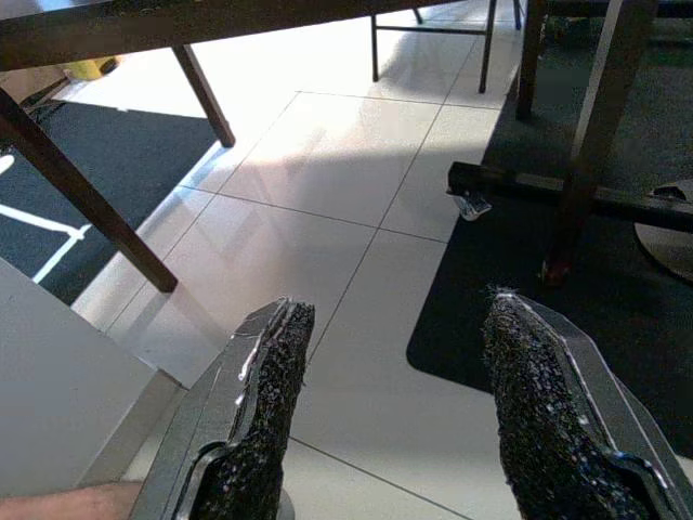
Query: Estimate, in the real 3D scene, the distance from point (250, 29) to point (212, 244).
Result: Roughly 68.6 centimeters in a straight line.
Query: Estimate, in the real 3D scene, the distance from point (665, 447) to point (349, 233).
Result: Roughly 102.7 centimeters in a straight line.
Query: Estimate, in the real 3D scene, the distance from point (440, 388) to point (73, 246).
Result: Roughly 109.1 centimeters in a straight line.
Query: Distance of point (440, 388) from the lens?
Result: About 82.6 centimeters from the camera.
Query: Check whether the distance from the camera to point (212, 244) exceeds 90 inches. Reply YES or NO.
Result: NO.
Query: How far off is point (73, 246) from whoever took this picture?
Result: 123.6 centimeters or so.
